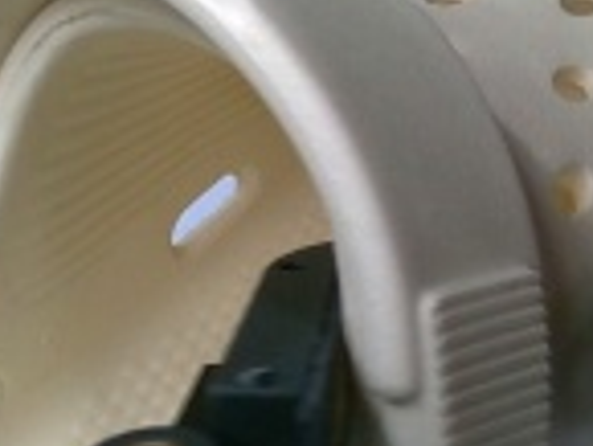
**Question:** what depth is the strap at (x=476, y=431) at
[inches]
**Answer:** 2.6

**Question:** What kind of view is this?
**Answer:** A close-up into a curved, hollow object

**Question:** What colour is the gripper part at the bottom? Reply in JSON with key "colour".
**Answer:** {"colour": "black"}

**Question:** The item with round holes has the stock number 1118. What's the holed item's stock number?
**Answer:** Its stock number is 1118.

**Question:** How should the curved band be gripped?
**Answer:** Close gently across its thickness, and stop once it's held so that it isn't bent out of shape.

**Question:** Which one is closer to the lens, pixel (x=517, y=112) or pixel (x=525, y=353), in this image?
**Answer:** pixel (x=525, y=353)

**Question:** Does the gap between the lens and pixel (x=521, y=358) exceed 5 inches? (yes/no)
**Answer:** no

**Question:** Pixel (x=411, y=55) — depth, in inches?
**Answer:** 3.0

